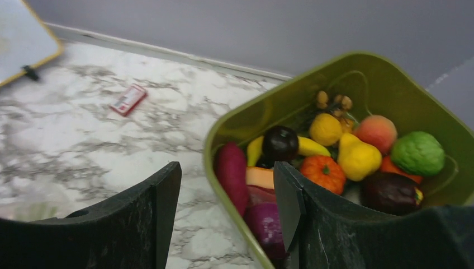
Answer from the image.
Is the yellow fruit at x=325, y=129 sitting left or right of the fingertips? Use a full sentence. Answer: To line up with the yellow fruit at x=325, y=129, the gripper must shift right.
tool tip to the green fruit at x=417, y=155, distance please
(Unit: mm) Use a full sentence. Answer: Measured at the fingertips, my distance to the green fruit at x=417, y=155 is 365 millimetres.
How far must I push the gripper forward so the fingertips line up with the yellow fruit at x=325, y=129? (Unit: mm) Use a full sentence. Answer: The fingertips would draw level with the yellow fruit at x=325, y=129 after a forward move of 203 millimetres.
